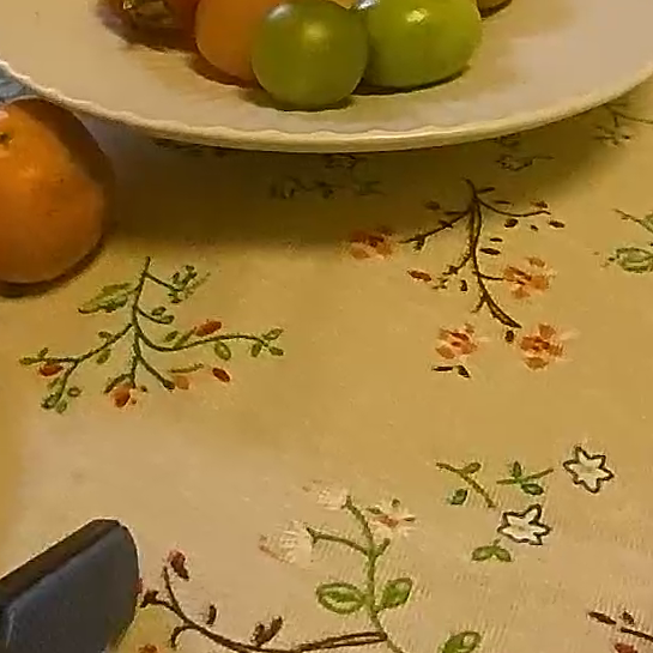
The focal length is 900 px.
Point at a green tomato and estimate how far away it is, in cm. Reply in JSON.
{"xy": [309, 47], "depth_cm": 19.8}
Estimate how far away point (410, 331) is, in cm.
19.0
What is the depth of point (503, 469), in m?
0.17
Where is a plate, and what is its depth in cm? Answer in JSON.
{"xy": [609, 4], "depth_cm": 23.8}
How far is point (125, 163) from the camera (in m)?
0.23
